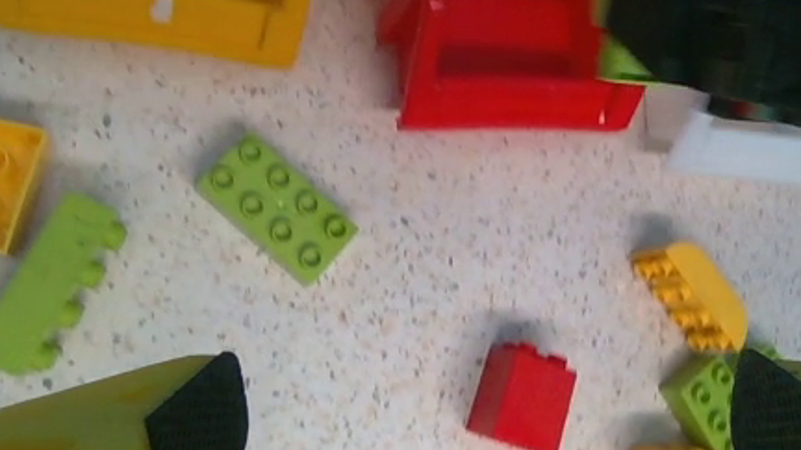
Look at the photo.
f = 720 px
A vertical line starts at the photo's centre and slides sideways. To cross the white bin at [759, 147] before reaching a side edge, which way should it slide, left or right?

right

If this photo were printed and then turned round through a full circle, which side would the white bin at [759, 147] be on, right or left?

right

